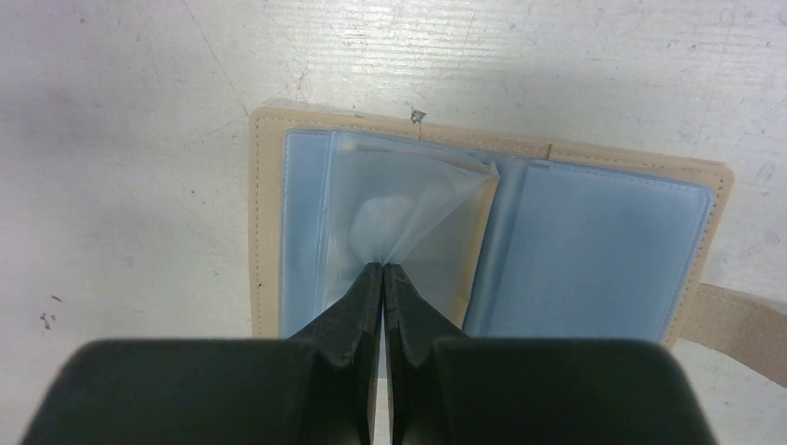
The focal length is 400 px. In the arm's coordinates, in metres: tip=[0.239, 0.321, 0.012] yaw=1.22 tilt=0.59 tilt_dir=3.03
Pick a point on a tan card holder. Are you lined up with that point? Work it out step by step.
Tan card holder: at (722, 319)
Spot straight below the gripper: (385, 263)
Gap right in the picture ~ 0.121 m
Gap up in the picture ~ -0.012 m
Picture right, in the arm's axes = (cos(yaw), sin(yaw)) = (cos(1.22), sin(1.22)) = (0.344, 0.939)
Picture up, in the arm's axes = (-sin(yaw), cos(yaw)) = (-0.939, 0.344)
Move = gap right * picture right + gap up * picture up = 0.121 * (0.344, 0.939) + (-0.012) * (-0.939, 0.344) = (0.053, 0.109) m
New position = tip + move = (0.239, 0.321) + (0.053, 0.109) = (0.292, 0.430) m
Length of the move = sqrt(0.053**2 + 0.109**2) = 0.121 m
Lined up (within 0.02 m)? 0.121 >= 0.02, so no
